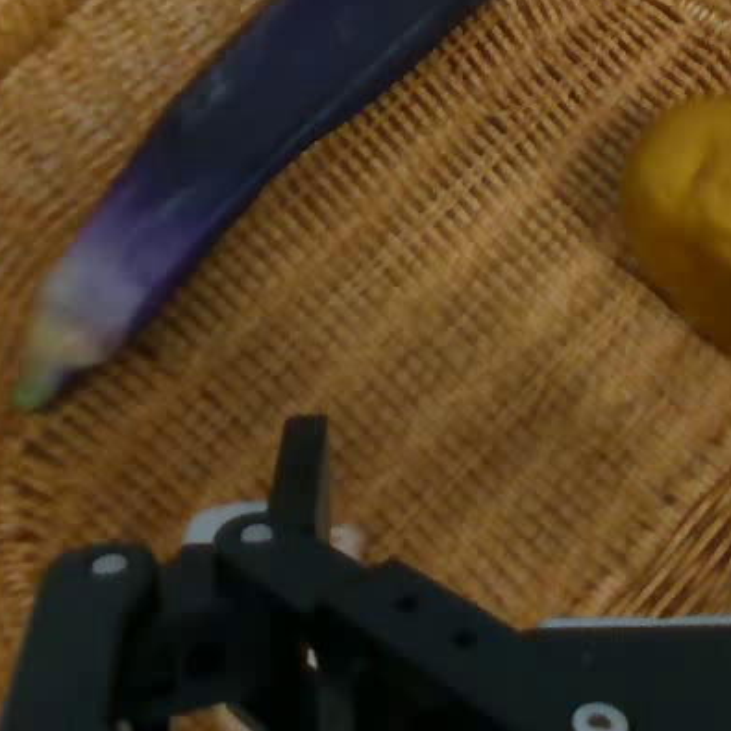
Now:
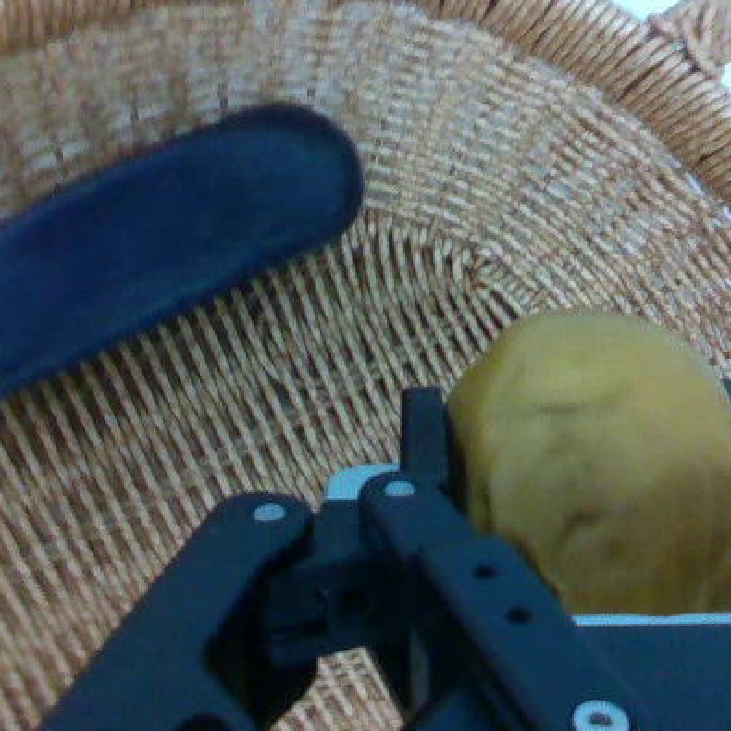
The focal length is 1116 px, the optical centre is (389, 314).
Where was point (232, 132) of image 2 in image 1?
out of view
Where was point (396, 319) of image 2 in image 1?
[568, 41]
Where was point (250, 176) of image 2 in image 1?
out of view
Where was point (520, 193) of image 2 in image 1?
out of view
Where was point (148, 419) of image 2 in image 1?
[397, 170]
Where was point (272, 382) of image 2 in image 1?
[485, 116]
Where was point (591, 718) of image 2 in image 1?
on the gripper
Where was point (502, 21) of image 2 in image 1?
out of view
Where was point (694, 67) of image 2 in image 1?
out of view
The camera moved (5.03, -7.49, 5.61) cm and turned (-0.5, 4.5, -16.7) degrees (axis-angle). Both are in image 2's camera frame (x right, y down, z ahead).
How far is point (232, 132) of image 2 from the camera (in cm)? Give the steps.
In image 1: out of view, so can't triangulate
Estimated depth ≈ 26.9 cm
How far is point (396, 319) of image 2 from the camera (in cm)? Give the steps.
In image 1: (568, 41)
Lens distortion: small
Without the rotation = (568, 41) rotated by (0.5, -4.5, 16.7) degrees = (552, 84)
Disparity in y = 84 - 319 = -235 px
Pixels from centre = 84 - 314 = -230 px
Depth = (focal length * move down - pixels from centre * move ahead) / disparity = (1116 * (-7.49) - (-230) * 5.61) / (-235) = (-8358.84 - (-1290.3)) / (-235) = -7068.54 / (-235) = 30.1 cm
